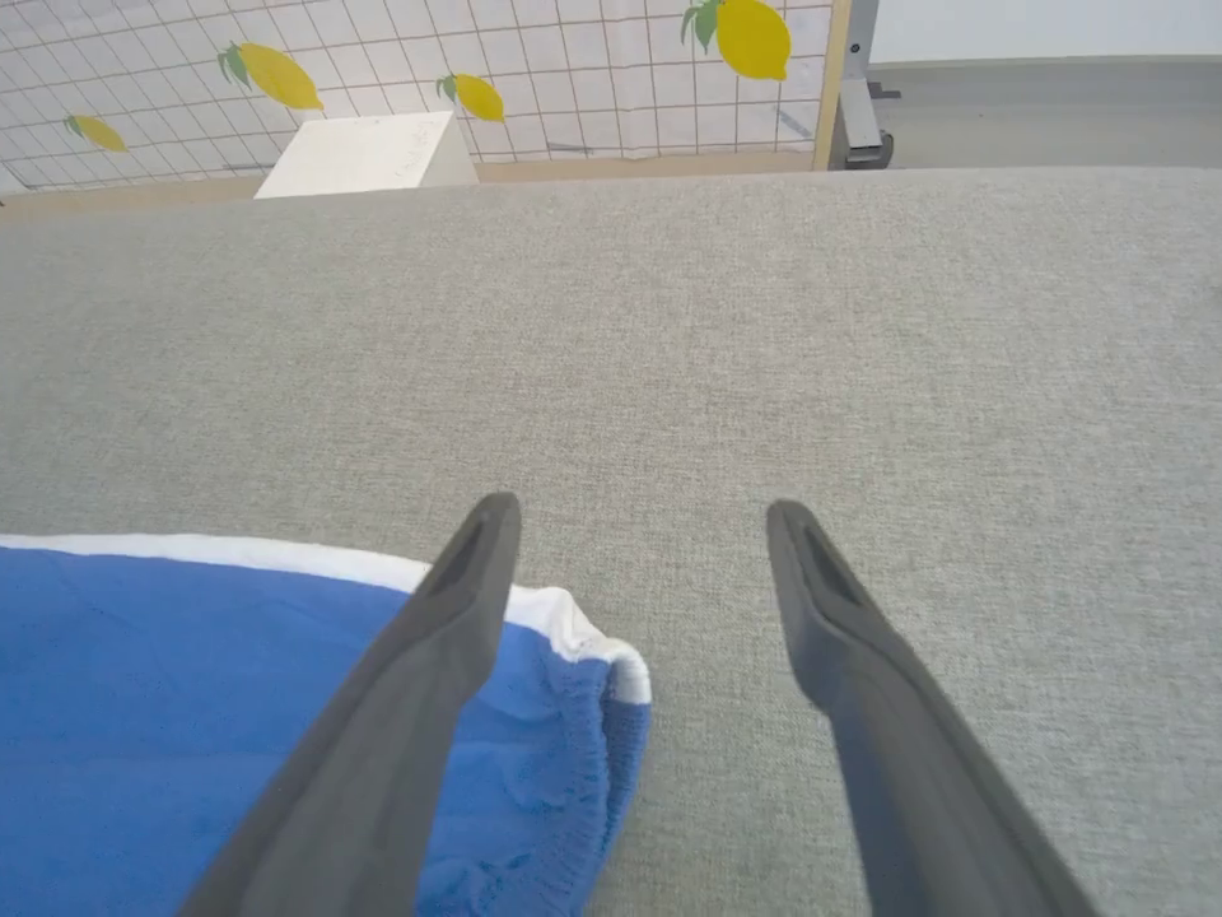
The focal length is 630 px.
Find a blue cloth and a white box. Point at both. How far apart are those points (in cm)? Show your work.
Blue cloth: at (66, 698), depth ≈ 19.6 cm
White box: at (395, 150), depth ≈ 76.6 cm
Difference across the image ≈ 46.6 cm
Depth difference = 76.6 - 19.6 = 57.0 cm
Total distance = √(difference across the image² + depth difference²) = √(46.6² + 57.0²) = 73.6 cm
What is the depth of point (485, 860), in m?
0.147
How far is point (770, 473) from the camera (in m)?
0.210
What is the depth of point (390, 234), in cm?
32.2
